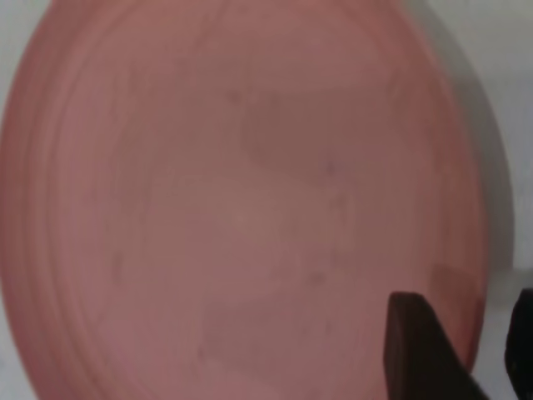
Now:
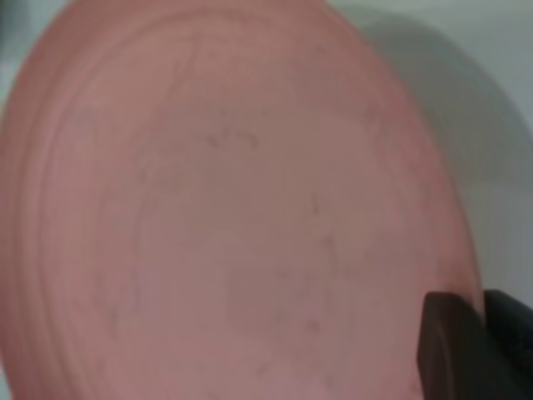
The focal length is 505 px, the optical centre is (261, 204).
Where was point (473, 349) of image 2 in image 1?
on the gripper
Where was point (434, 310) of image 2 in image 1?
on the gripper
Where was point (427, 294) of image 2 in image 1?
on the gripper
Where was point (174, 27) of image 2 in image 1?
out of view
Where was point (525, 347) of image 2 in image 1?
on the gripper
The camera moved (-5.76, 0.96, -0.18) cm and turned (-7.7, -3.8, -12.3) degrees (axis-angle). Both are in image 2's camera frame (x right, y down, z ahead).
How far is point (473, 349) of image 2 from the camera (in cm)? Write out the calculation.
Same point in image 1: it moves with the camera, so can't triangulate
Depth by eye ≈ 9.7 cm
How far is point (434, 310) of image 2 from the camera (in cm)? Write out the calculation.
Same point in image 1: it moves with the camera, so can't triangulate
Depth by eye ≈ 11.4 cm
